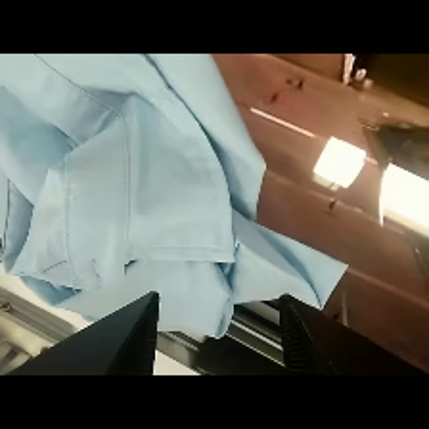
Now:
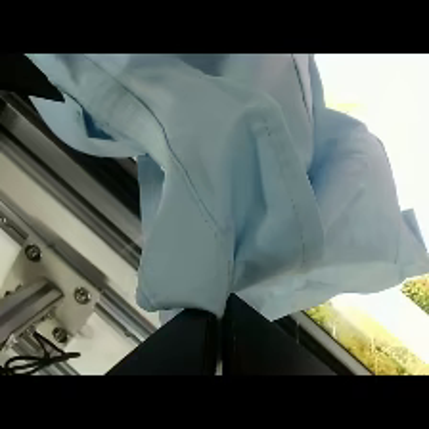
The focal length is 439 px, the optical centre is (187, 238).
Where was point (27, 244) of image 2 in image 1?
out of view
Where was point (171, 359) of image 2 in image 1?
on the gripper
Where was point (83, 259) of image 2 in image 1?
[37, 313]
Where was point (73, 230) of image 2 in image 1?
[15, 284]
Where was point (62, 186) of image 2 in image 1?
out of view
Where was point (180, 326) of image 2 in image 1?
on the gripper
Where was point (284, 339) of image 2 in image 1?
on the gripper
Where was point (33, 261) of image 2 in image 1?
out of view
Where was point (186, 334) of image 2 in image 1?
on the gripper
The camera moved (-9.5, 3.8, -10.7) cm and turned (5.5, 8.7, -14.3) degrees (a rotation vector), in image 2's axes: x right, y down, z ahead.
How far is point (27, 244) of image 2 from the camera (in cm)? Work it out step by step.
Match in image 1: out of view, so can't triangulate
Depth ≈ 45.7 cm
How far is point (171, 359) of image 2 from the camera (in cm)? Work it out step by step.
Match in image 1: it moves with the camera, so can't triangulate
Depth ≈ 10.8 cm
